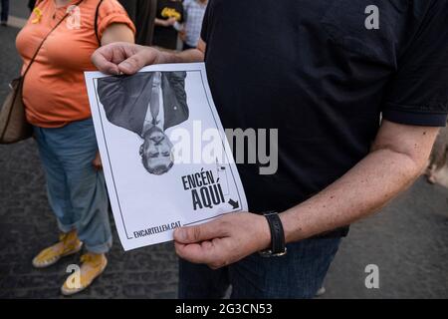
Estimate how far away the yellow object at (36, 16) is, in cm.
199.1
